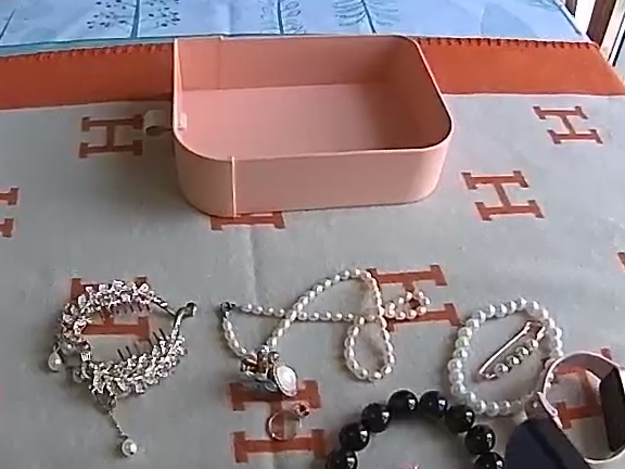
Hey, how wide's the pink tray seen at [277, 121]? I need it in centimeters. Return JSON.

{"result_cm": 18}

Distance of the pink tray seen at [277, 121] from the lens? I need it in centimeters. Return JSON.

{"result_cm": 45}

